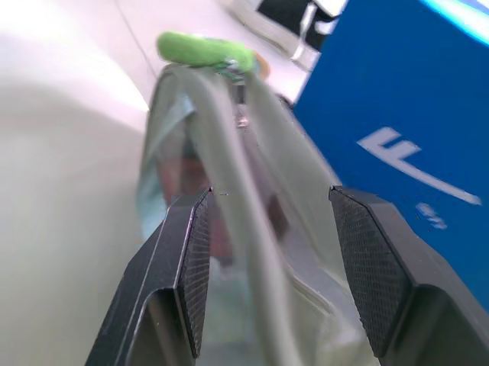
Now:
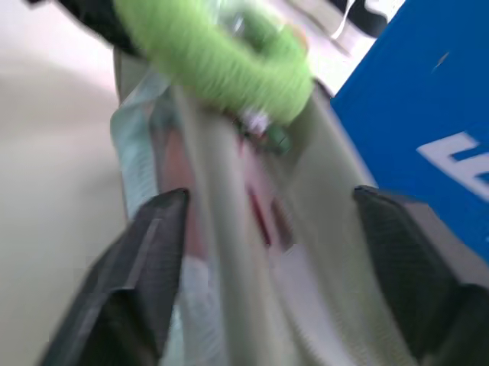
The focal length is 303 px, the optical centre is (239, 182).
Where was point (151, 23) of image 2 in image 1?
moved
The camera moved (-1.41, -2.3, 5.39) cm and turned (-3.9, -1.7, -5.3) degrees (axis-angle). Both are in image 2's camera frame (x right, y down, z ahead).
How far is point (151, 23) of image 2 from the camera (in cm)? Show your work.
Same point in image 1: it moved, so can't triangulate
Estimated depth ~ 8.5 cm
